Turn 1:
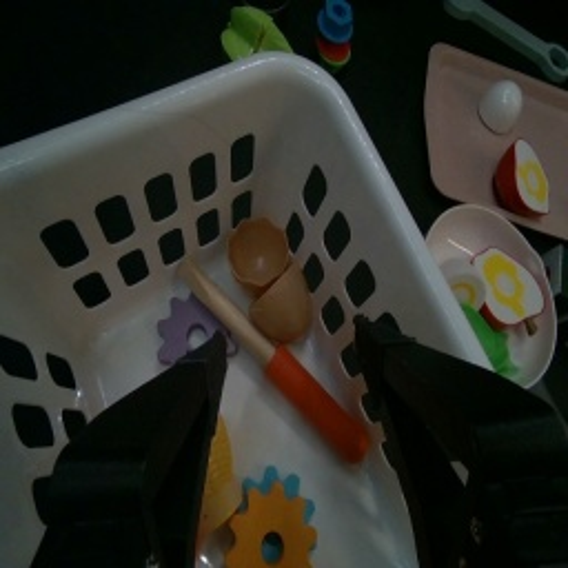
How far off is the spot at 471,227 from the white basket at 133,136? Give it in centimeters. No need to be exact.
27 cm

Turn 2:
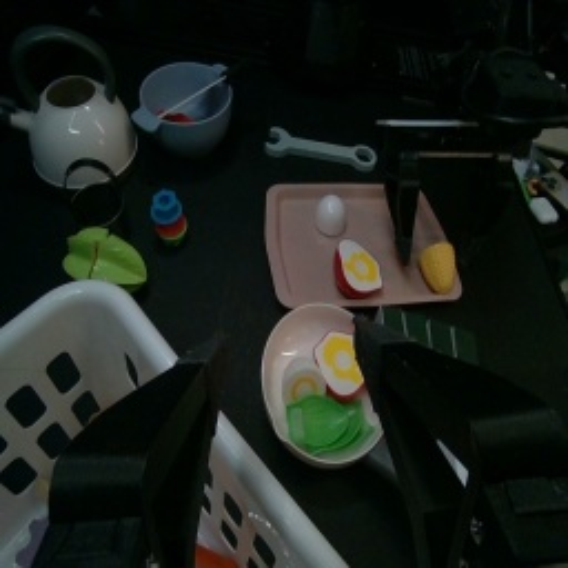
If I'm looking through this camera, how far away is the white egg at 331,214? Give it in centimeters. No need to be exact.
42 cm

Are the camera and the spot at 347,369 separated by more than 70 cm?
no

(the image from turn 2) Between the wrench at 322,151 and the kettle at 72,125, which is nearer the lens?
the kettle

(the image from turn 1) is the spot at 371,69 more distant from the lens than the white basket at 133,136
yes

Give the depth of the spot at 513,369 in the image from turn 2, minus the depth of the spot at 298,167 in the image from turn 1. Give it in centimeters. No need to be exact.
16 cm

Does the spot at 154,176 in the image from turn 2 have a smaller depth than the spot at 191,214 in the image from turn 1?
no

